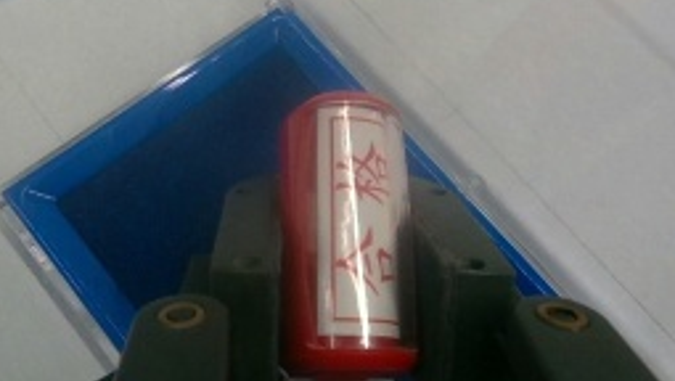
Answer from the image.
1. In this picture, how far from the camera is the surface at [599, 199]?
165 millimetres.
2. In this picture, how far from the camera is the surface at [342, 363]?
86 millimetres.
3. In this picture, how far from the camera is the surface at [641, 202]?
167 millimetres.
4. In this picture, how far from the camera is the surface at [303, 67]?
144 millimetres.
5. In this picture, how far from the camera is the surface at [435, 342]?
80 millimetres.
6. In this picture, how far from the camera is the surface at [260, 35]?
143 millimetres.
